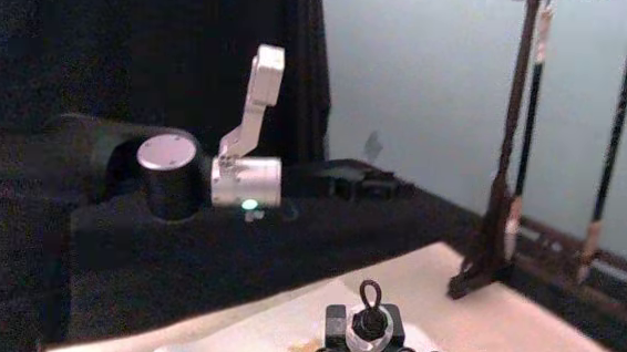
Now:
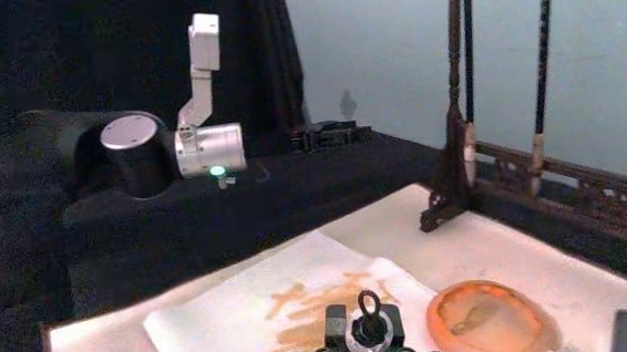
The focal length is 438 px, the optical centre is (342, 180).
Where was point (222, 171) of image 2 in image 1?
[254, 205]
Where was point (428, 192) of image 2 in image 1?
[459, 257]
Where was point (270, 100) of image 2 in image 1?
[295, 128]
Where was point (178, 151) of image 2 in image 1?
[214, 178]
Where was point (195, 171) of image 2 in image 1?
[227, 201]
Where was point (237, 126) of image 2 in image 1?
[278, 162]
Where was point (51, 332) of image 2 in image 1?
out of view
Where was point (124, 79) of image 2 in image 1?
[156, 87]
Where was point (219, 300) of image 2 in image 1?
[232, 344]
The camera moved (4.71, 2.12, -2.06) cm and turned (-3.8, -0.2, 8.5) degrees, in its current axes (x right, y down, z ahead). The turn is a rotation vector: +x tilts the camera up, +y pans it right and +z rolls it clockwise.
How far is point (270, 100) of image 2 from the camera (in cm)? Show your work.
Match in image 1: (295, 128)
Lens distortion: small
Corrected for the turn = (295, 128) rotated by (3.8, 0.2, -8.5) degrees = (287, 106)
Disparity in x = 287 - 270 = 17 px
Pixels from centre = 287 - 342 = -55 px
Depth = (focal length * move right - pixels from centre * move ahead) / disparity = (438 * 4.71 - (-55) * (-2.06)) / 17 = (2062.98 - 113.3) / 17 = 1949.68 / 17 = 114.7 cm
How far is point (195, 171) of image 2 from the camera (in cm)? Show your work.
Match in image 1: (227, 201)
Lens distortion: small
Corrected for the turn = (227, 201) rotated by (3.8, 0.2, -8.5) degrees = (231, 189)
Disparity in x = 231 - 195 = 36 px
Pixels from centre = 231 - 342 = -111 px
Depth = (focal length * move right - pixels from centre * move ahead) / disparity = (438 * 4.71 - (-111) * (-2.06)) / 36 = (2062.98 - 228.66) / 36 = 1834.32 / 36 = 51.0 cm
